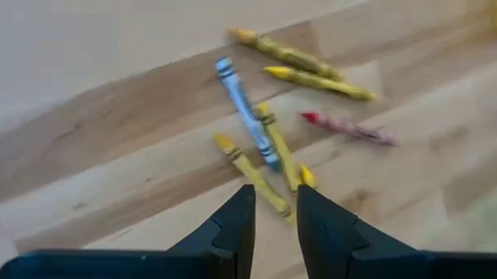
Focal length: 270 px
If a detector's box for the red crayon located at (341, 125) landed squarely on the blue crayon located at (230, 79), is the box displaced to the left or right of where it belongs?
Left.

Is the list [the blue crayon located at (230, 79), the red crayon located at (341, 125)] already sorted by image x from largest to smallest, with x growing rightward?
No.

